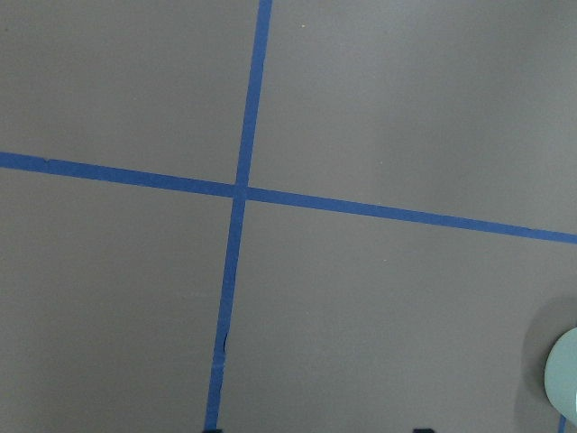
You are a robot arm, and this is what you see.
Input: How far does the camera sit from the surface at (36, 392)?
Output: 11.3 in.
Input: Give me the depth of the surface at (534, 50).
Output: 16.1 in.
Input: Which is more close to camera, the surface at (420, 316) or the surface at (262, 248)?
Output: The surface at (262, 248).
